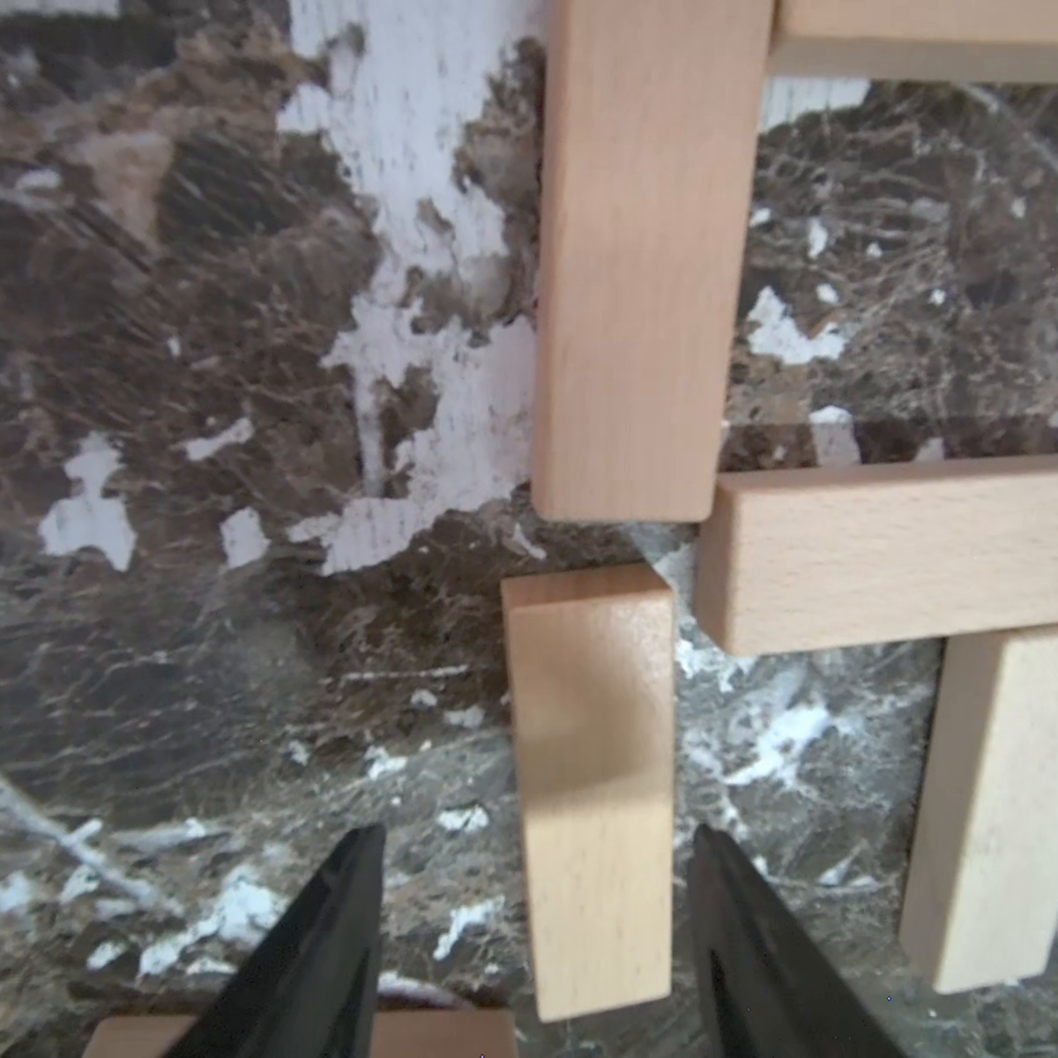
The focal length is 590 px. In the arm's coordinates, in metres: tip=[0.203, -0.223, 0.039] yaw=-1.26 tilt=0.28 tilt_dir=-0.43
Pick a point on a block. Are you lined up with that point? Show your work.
Block: at (588, 626)
Spot straight below the gripper: (523, 805)
Error right in the picture ≈ 0.011 m
Error up in the picture ≈ 0.032 m
Picture right, in the arm's axes = (cos(yaw), sin(yaw)) = (cos(-1.26), sin(-1.26)) = (0.306, -0.952)
Picture up, in the arm's axes = (-sin(yaw), cos(yaw)) = (0.952, 0.306)
Move = error right × picture right + error up × picture up = 0.011 × (0.306, -0.952) + 0.032 × (0.952, 0.306) = (0.034, -0.001) m
Goal = tip + move = (0.203, -0.223) + (0.034, -0.001) = (0.237, -0.224) m
Distance to move = √(0.034² + (-0.001)²) = 0.034 m
Lined up (within 0.02 m)? 0.034 ≥ 0.02, so no
